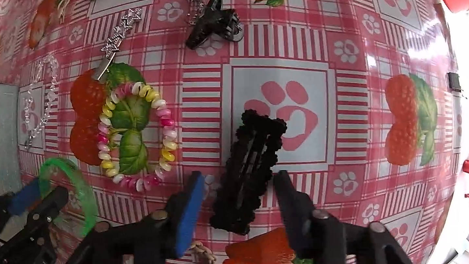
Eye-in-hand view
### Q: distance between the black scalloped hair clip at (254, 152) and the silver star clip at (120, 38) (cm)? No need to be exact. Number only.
12

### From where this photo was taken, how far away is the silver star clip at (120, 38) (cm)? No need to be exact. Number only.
12

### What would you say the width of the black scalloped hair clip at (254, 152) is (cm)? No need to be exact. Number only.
3

